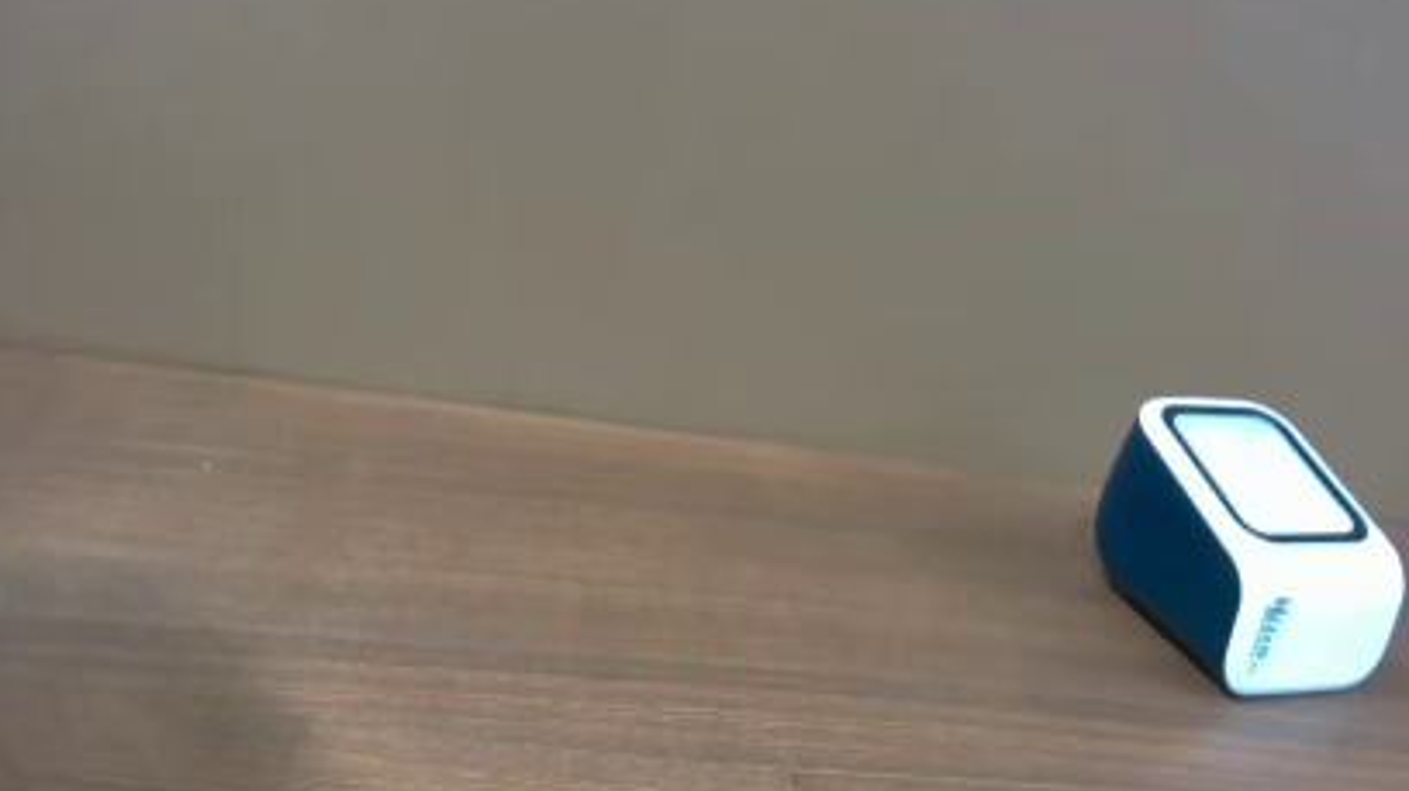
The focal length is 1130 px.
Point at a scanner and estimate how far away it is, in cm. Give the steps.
Location: (1248, 544)
Opposite edges: (1125, 436), (1376, 668)
Apparent span = √((1376 - 1125)² + (668 - 436)²) = 342 px
Real span ≈ 14.3 cm
Distance from the camera = focal length × real span / apparent span = 1130 × 14.3 / 342 = 47.2 cm
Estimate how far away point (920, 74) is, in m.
0.541
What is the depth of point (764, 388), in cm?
62.3
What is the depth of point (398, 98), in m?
0.547
